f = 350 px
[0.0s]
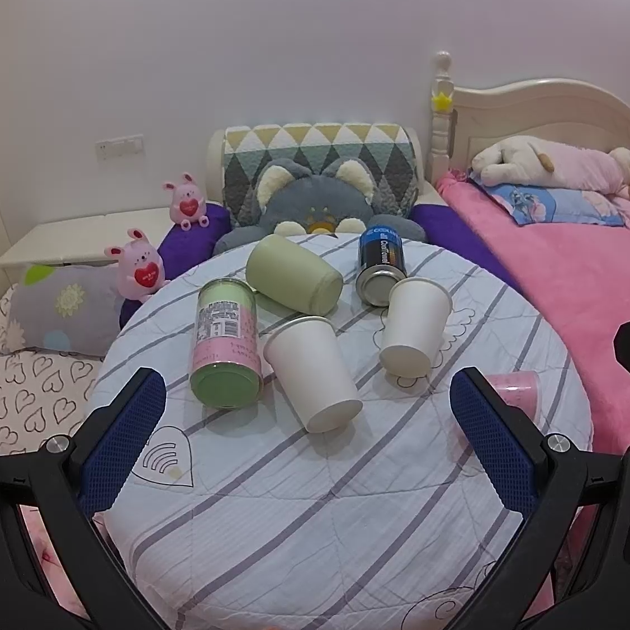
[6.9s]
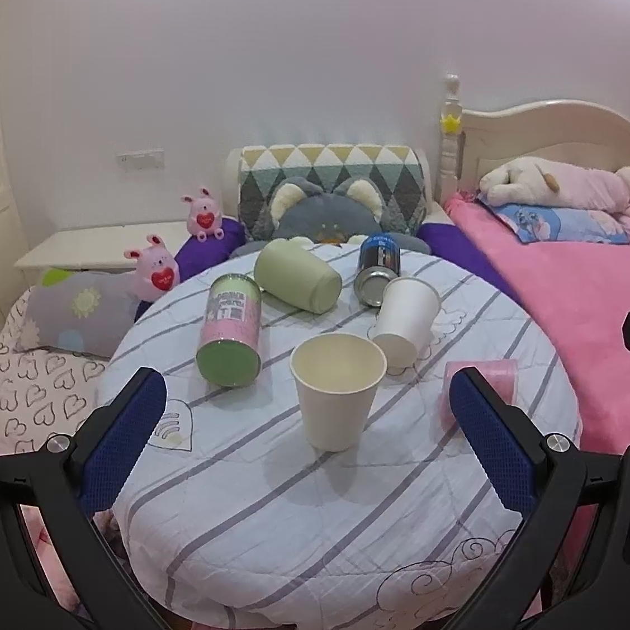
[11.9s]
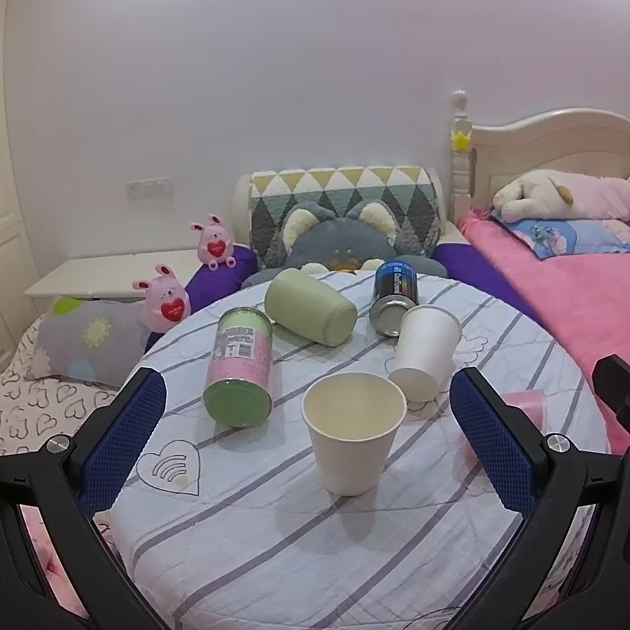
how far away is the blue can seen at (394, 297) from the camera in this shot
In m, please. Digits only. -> 0.399
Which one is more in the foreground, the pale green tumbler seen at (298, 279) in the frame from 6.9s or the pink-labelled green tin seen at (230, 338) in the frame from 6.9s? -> pink-labelled green tin
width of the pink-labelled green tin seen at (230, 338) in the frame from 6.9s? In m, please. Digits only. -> 0.060
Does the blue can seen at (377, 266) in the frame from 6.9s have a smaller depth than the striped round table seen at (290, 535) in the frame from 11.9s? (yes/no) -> no
